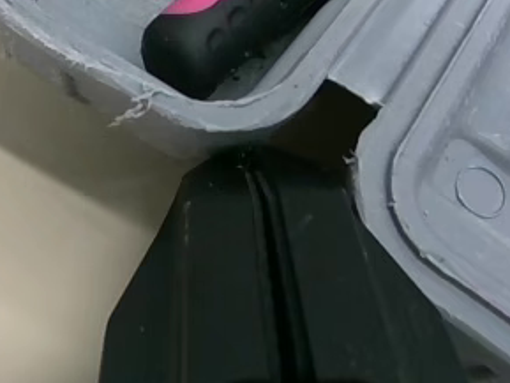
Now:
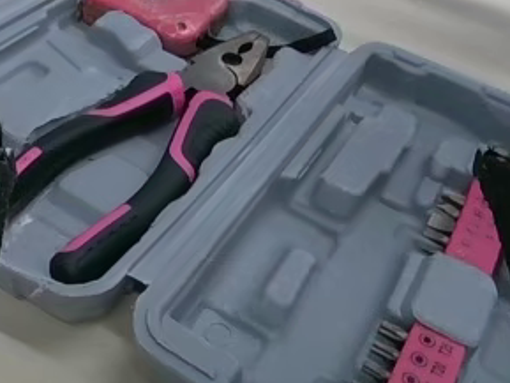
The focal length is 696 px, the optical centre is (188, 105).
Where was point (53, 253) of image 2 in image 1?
[152, 13]
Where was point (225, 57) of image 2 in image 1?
out of view
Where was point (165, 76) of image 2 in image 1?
out of view
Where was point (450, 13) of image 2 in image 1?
out of view
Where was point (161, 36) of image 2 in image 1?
out of view
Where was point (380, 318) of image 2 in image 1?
out of view
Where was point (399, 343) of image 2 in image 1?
out of view
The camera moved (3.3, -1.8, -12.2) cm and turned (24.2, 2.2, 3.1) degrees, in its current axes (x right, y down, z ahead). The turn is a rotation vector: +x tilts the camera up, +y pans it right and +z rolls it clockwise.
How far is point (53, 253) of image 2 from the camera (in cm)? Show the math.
Same point in image 1: (152, 13)
Lens distortion: small
With the camera's turn undone = (152, 13) rotated by (-24.2, -2.2, -3.1) degrees = (126, 316)
Disparity in x = 126 − 53 = 73 px
Pixels from centre = 126 − 188 = -62 px
Depth = (focal length × move right − pixels from centre × move ahead) / disparity = (696 × 3.3 − (-62) × (-12.2)) / 73 = (2296.8 − 756.4) / 73 = 1540.4 / 73 = 21.1 cm
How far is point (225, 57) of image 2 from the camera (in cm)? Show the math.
Same point in image 1: out of view, so can't triangulate
Depth ≈ 30.8 cm
